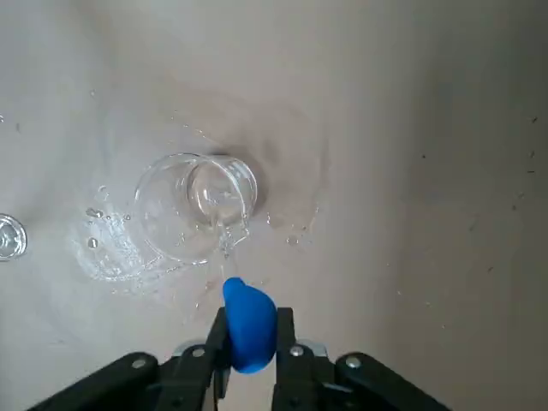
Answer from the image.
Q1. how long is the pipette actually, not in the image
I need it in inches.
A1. 1.3

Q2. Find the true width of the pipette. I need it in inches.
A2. 0.8

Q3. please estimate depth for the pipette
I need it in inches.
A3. 5.1

